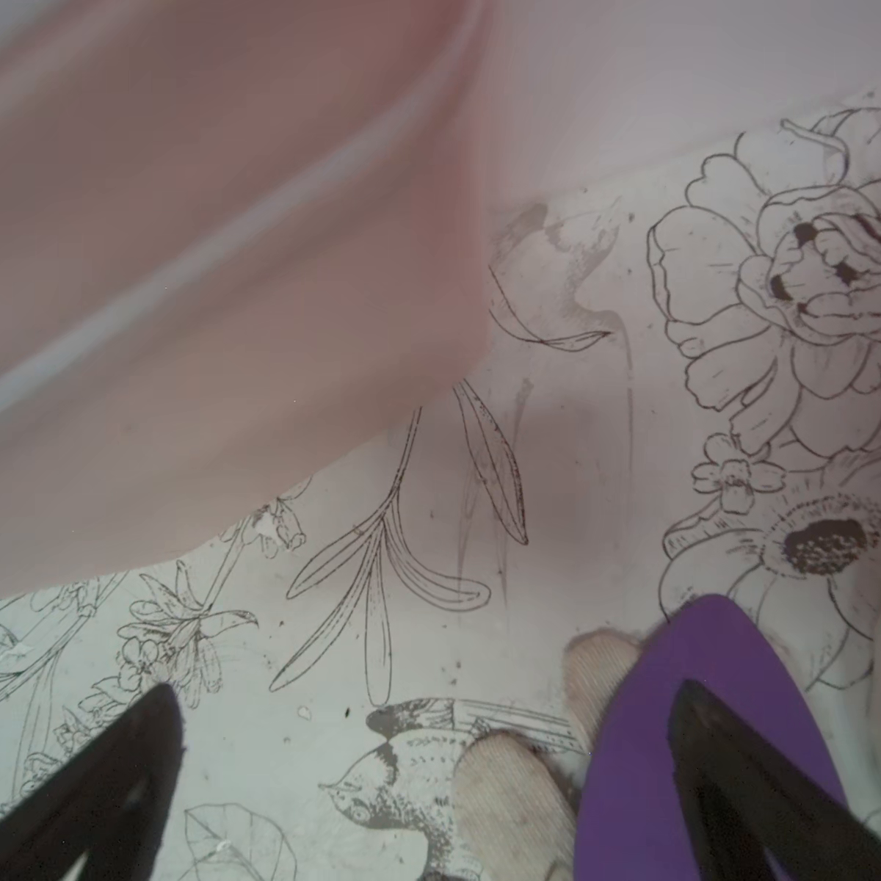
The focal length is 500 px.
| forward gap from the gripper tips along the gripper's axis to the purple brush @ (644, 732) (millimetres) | 29 |
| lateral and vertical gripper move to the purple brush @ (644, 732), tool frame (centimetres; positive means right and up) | (+6.3, -4.8) |
